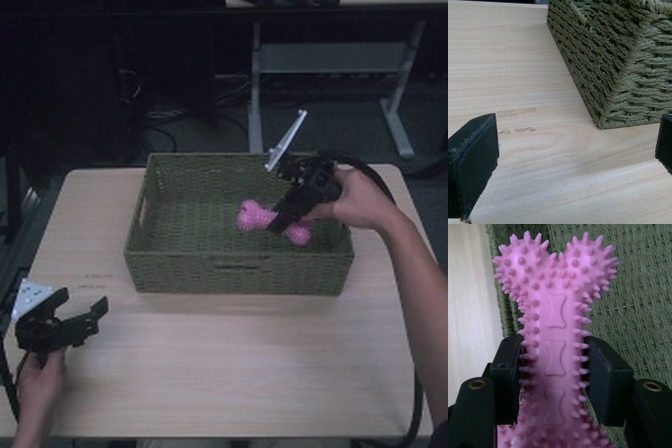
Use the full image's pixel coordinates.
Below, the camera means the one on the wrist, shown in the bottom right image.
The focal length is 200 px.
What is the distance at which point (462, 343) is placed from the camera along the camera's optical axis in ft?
0.881

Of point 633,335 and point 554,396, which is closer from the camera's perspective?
point 554,396

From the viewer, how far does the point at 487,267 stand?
0.287 metres

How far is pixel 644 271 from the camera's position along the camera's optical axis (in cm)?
27.7

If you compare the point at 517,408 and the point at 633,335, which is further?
the point at 633,335

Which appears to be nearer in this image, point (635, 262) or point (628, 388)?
point (628, 388)

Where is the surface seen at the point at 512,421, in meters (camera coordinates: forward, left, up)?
(0.070, 0.017, -0.030)

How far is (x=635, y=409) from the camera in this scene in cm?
6.8

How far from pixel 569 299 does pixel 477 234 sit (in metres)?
0.288

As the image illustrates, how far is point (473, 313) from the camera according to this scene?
27.6 cm

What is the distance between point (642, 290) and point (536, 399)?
24.1 cm

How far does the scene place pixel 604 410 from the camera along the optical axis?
7.5 centimetres

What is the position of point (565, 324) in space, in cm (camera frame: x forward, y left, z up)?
(7.9, -0.2, 0.4)

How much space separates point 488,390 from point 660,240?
11.99 inches

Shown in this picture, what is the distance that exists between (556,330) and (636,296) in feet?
0.723

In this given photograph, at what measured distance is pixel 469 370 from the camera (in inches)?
10.33

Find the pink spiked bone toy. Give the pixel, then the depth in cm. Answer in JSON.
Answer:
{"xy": [555, 317], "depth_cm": 7.8}

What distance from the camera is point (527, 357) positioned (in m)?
0.078
